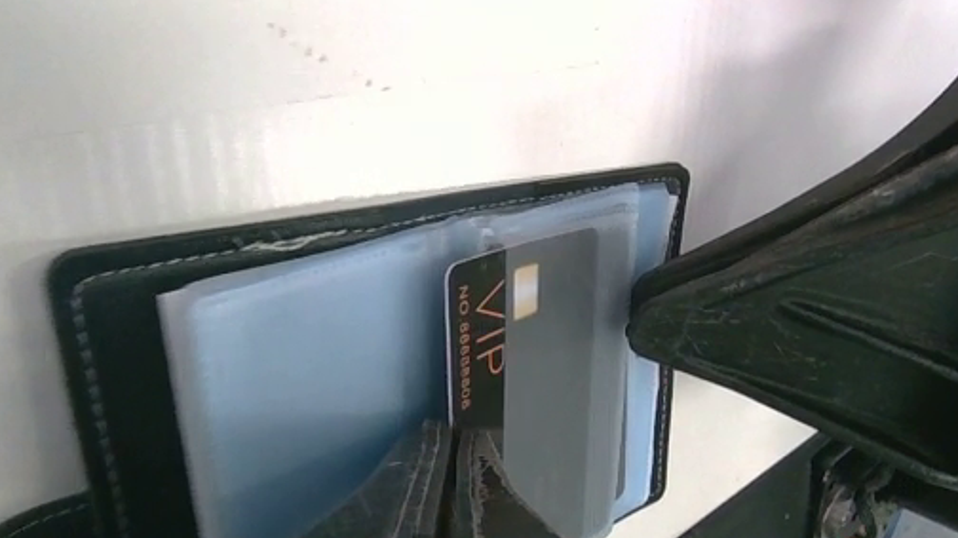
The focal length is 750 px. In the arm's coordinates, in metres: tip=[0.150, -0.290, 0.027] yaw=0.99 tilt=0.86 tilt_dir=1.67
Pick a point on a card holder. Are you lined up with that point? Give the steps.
Card holder: at (105, 288)
Spot straight below the gripper: (420, 417)
Offset right in the picture ≈ -0.055 m
Offset up in the picture ≈ 0.039 m
Picture right, in the arm's axes = (cos(yaw), sin(yaw)) = (cos(0.99), sin(0.99)) = (0.549, 0.836)
Picture up, in the arm's axes = (-sin(yaw), cos(yaw)) = (-0.836, 0.549)
Move = offset right · picture right + offset up · picture up = -0.055 · (0.549, 0.836) + 0.039 · (-0.836, 0.549) = (-0.063, -0.025) m
Goal = tip + move = (0.150, -0.290) + (-0.063, -0.025) = (0.087, -0.315) m
Distance to move = √((-0.063)² + (-0.025)²) = 0.068 m
Lined up (within 0.02 m)? 0.068 ≥ 0.02, so no
